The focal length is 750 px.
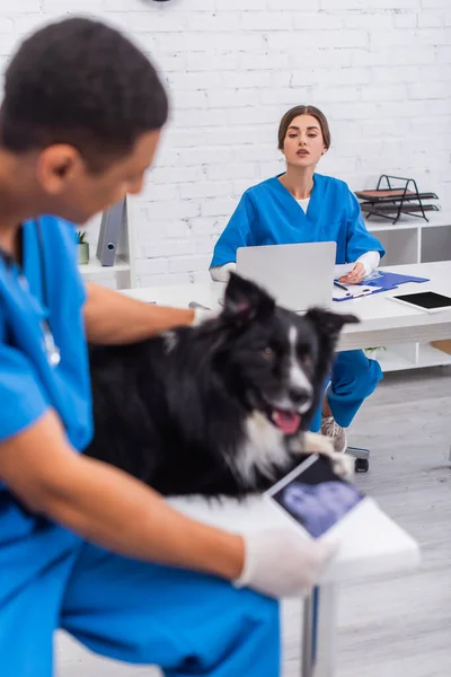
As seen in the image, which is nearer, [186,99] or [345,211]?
[345,211]

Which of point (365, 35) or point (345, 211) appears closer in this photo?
point (345, 211)

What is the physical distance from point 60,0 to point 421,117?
5.61 feet

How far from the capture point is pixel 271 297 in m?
1.09

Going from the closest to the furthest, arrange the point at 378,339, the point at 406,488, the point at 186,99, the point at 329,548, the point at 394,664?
the point at 329,548, the point at 394,664, the point at 378,339, the point at 406,488, the point at 186,99

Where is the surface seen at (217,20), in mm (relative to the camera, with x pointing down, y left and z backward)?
(-1345, 36, -3168)

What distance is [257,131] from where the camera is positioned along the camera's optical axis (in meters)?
3.32

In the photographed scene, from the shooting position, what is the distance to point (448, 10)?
137 inches

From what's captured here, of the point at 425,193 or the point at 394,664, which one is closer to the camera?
the point at 394,664

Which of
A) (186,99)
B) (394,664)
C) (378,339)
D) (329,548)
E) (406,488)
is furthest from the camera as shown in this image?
(186,99)

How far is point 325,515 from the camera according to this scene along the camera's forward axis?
1000 mm

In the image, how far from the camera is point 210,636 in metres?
0.88

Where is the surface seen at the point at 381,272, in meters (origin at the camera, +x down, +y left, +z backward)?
(-0.22, -0.52, -2.48)

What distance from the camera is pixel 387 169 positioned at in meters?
3.56

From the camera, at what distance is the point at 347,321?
117cm

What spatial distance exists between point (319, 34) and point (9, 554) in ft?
9.74

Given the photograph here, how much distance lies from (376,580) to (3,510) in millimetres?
1330

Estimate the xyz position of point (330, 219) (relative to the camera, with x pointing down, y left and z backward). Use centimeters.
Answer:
(-40, -36, -252)

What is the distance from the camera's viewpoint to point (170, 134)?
322 centimetres

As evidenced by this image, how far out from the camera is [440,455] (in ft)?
8.84

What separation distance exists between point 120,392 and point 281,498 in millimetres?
275

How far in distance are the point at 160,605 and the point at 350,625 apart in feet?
3.42

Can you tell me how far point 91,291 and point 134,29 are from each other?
7.36ft
